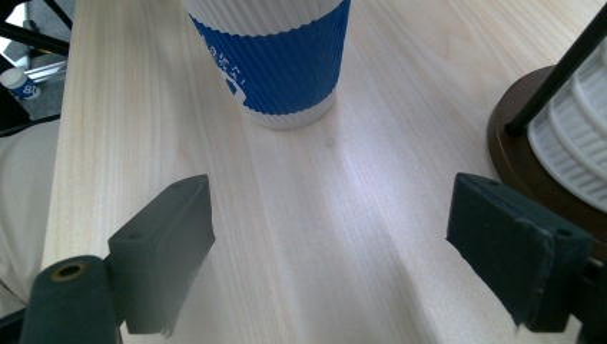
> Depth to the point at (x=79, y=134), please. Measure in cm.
The point at (x=79, y=134) sits about 18.1 centimeters away.
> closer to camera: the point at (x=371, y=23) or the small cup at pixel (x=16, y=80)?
The point at (x=371, y=23), it seems.
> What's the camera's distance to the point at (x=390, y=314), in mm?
The depth is 125 millimeters.
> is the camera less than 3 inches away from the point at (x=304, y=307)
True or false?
false
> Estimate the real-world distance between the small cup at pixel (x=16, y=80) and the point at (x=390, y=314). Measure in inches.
That's roughly 53.1 inches.
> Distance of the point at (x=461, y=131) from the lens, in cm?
16.4 centimeters or so.
